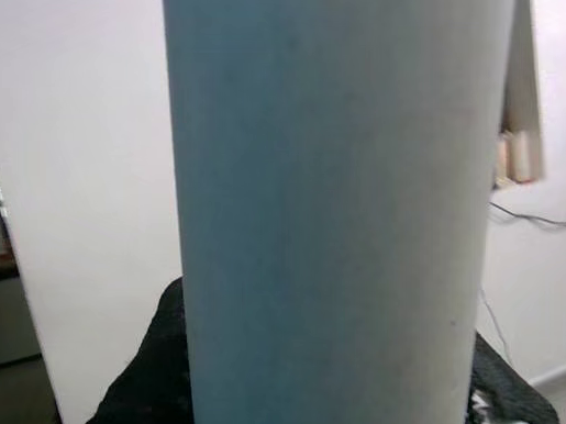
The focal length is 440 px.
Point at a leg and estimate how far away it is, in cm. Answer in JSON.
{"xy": [333, 264], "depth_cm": 5.1}
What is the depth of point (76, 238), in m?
0.82
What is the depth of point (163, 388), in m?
0.06
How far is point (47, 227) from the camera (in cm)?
80.2
